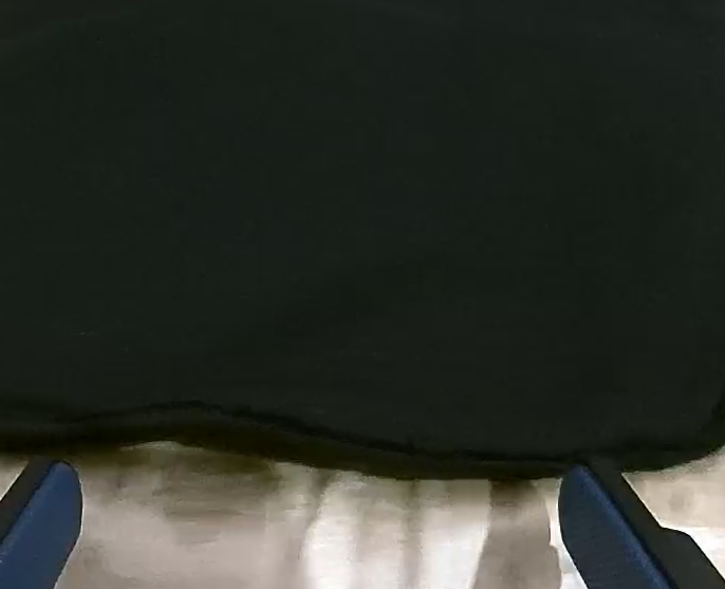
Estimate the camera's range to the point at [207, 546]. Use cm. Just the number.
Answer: 12.3
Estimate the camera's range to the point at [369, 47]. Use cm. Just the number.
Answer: 22.4
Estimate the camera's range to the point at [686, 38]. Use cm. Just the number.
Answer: 23.9
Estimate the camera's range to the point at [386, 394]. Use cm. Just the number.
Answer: 13.5
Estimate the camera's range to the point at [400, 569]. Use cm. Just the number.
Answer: 12.0
